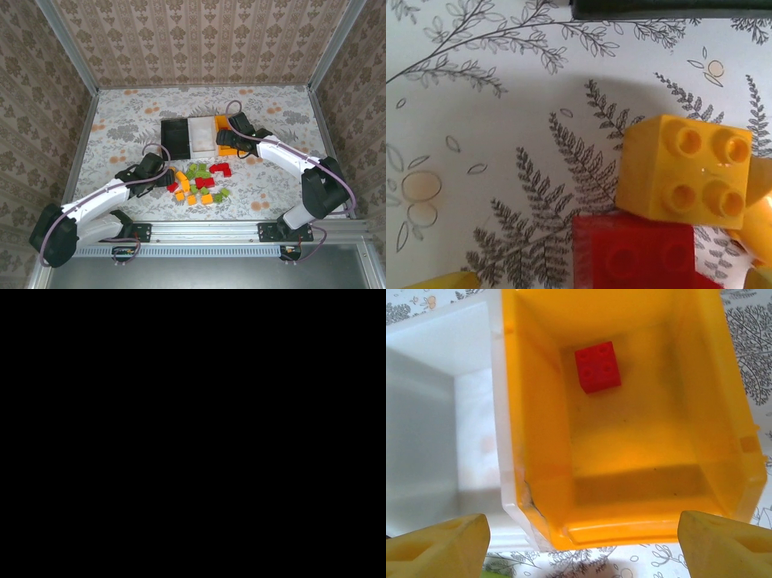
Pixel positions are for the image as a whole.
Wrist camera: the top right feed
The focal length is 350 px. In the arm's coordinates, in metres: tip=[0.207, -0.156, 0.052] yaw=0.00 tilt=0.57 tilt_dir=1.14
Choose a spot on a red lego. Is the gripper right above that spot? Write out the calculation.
Red lego: pixel (638, 287)
Going straight down, the gripper lands at: (609, 282)
Offset right in the picture ≈ 0.009 m
Offset up in the picture ≈ -0.002 m
Picture right, in the arm's axes = (cos(yaw), sin(yaw)) = (cos(0.00), sin(0.00)) = (1.000, 0.000)
Picture up, in the arm's axes = (-sin(yaw), cos(yaw)) = (0.000, 1.000)
Move = offset right × picture right + offset up × picture up = 0.009 × (1.000, 0.000) + (-0.002) × (0.000, 1.000) = (0.009, -0.002) m
Target = tip + move = (0.207, -0.156) + (0.009, -0.002) = (0.216, -0.158) m
Length of the move = √(0.009² + (-0.002)²) = 0.009 m
Lined up (within 0.02 m)? 0.009 < 0.02, so yes
